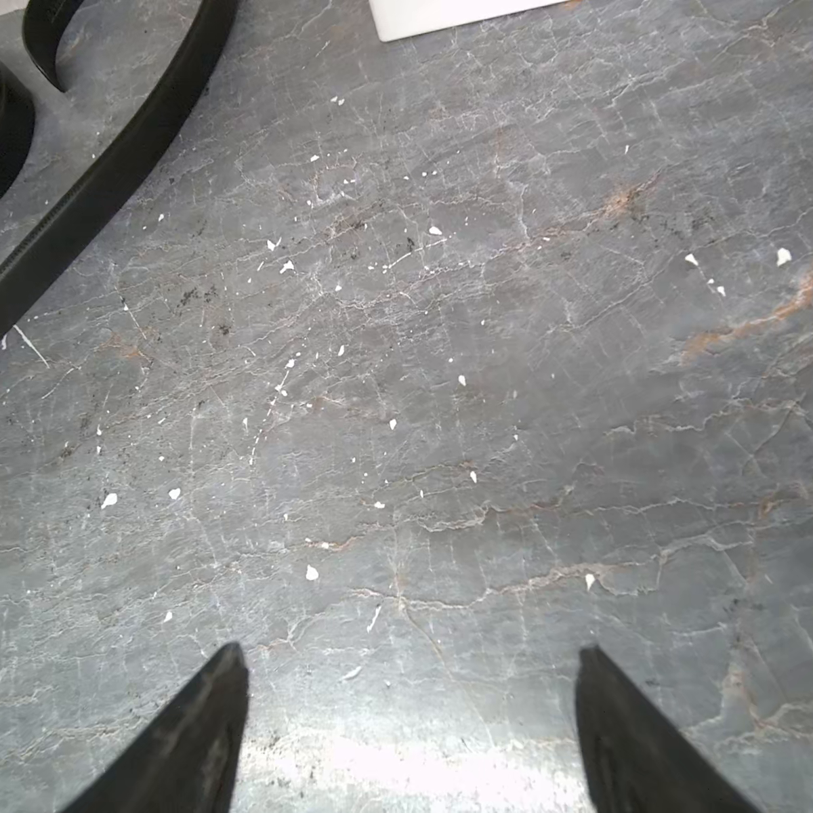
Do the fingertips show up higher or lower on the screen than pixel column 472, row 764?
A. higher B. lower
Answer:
A. higher
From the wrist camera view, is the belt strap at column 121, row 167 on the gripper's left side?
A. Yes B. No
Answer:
A. Yes
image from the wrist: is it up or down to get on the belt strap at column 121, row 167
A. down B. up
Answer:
B. up
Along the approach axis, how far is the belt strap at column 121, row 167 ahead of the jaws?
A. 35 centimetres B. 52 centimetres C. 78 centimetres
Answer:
A. 35 centimetres
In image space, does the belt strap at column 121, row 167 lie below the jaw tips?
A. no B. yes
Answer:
A. no
